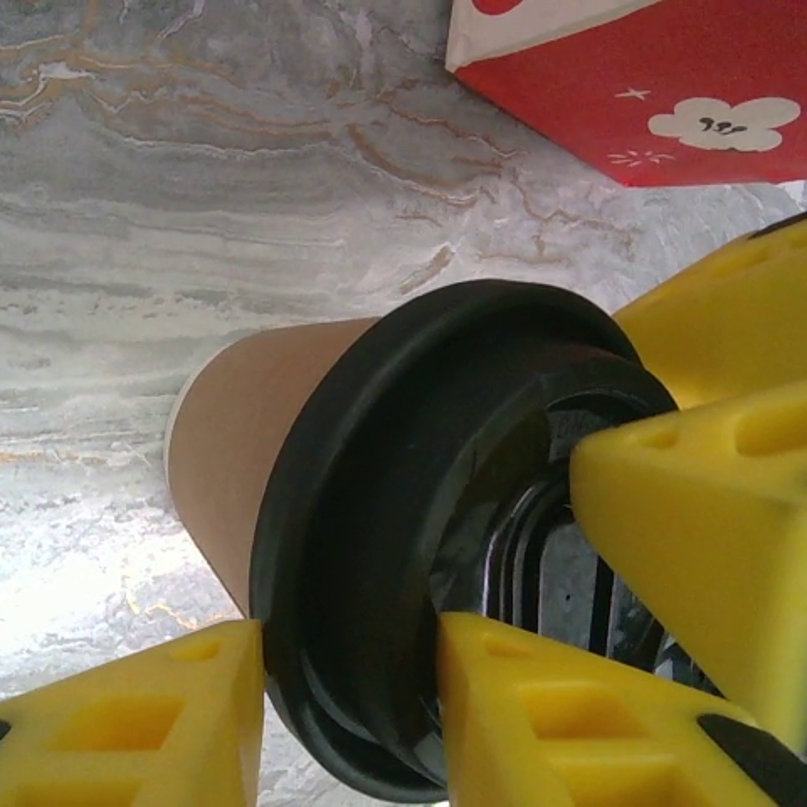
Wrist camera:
shift to point the jaws at the red-and-white printed box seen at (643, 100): 81 mm right / 70 mm up
tool tip to the red-and-white printed box along axis: 130 mm
